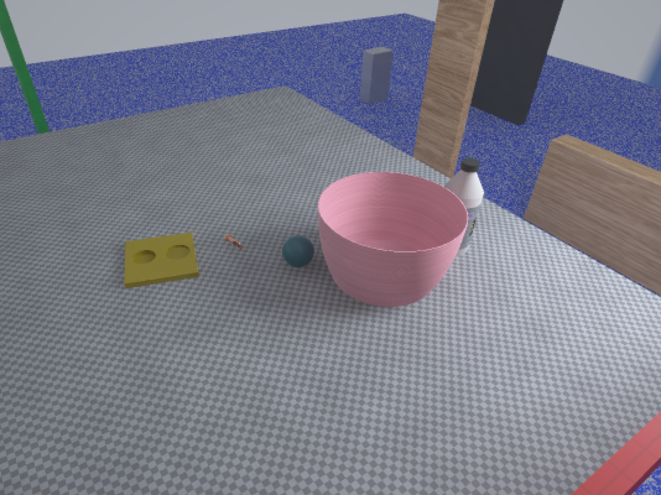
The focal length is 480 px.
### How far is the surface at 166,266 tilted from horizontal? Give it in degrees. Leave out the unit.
1

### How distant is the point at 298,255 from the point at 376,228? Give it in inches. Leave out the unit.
7

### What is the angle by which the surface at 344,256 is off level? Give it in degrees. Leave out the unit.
84

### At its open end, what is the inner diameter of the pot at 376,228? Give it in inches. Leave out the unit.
9

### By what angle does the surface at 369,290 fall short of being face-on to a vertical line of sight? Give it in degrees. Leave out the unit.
74

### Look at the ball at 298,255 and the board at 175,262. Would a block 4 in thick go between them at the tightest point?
yes

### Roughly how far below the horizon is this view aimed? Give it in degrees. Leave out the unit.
37

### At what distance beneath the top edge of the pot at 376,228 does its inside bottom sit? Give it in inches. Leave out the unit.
5

